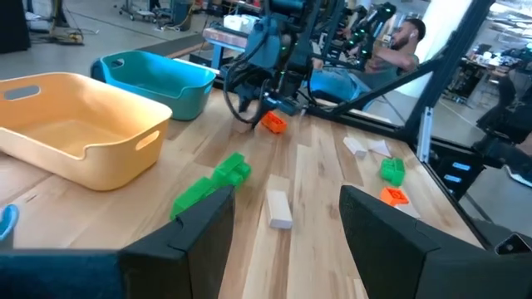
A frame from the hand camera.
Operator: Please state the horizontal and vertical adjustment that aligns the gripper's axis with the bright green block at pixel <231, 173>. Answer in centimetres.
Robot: left 6.4 centimeters / down 10.6 centimeters
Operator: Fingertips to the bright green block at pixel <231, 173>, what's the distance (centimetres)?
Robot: 28.8 centimeters
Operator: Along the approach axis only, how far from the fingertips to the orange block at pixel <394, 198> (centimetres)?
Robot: 29.7 centimeters
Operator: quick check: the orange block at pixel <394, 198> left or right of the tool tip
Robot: right
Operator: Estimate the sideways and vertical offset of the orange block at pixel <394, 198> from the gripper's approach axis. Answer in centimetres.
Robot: right 19.9 centimeters / down 16.8 centimeters
